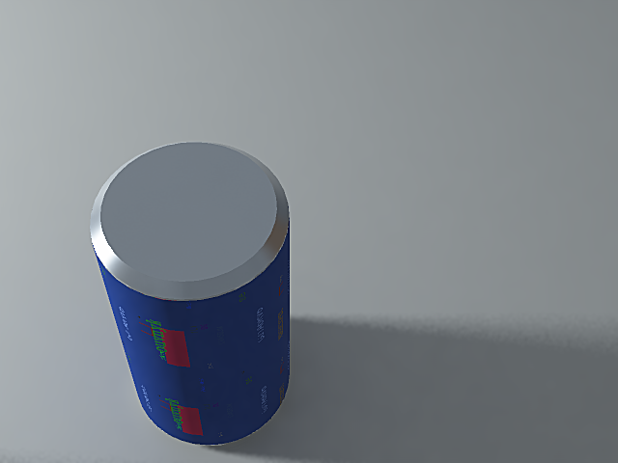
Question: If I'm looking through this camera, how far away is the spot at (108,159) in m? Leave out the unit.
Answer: 0.474

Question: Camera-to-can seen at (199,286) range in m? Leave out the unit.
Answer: 0.286

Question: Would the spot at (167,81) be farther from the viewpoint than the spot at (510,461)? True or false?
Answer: True.

